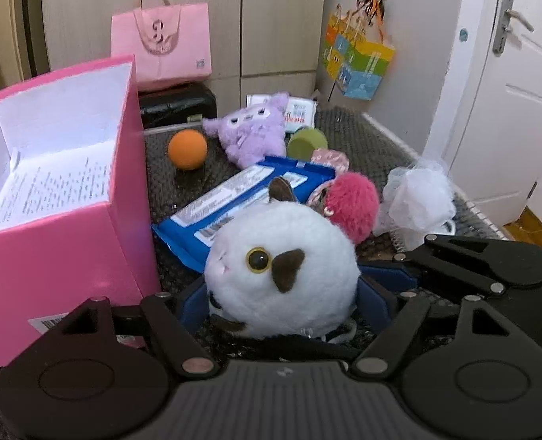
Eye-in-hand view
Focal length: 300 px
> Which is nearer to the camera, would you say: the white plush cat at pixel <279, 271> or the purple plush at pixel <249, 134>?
the white plush cat
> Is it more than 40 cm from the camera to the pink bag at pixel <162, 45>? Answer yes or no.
yes
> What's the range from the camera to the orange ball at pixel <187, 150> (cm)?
28.0 cm
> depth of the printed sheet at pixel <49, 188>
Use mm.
258 mm
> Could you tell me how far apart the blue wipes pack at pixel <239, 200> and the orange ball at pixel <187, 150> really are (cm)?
10.0 cm
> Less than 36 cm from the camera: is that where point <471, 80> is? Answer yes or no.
no
